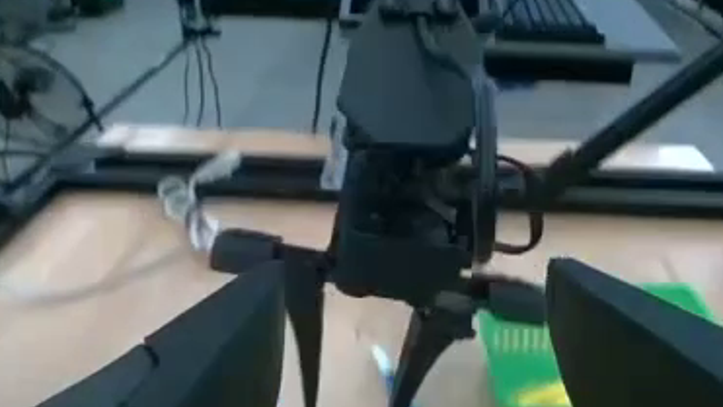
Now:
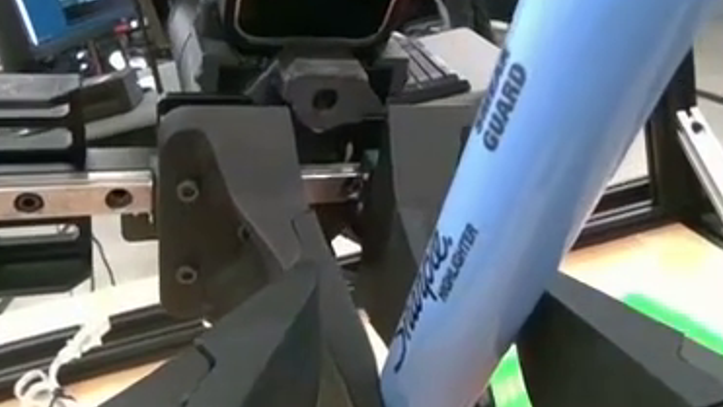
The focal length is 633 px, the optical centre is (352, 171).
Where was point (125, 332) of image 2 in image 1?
[253, 172]
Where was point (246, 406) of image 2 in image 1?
on the gripper
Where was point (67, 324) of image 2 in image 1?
[204, 149]
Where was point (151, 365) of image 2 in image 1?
[267, 203]
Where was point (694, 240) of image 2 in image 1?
out of view
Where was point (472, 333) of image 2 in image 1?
moved
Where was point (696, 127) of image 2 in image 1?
out of view
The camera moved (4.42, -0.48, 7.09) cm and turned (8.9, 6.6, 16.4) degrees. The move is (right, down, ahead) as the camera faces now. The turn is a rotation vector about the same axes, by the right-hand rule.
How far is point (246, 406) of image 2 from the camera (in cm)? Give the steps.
Same point in image 1: it moves with the camera, so can't triangulate
Depth ≈ 6.1 cm
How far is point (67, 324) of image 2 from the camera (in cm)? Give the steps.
Same point in image 1: (204, 149)
Lens distortion: small
With the camera's turn undone = (204, 149) rotated by (-8.9, -6.6, -16.4) degrees = (137, 303)
Disparity in x = 137 - 67 = 70 px
Pixels from centre = 137 - 352 = -215 px
Depth = (focal length · move right - pixels from centre · move ahead) / disparity = (633 · 4.42 - (-215) · 7.09) / 70 = (2797.86 - (-1524.35)) / 70 = 4322.21 / 70 = 61.7 cm
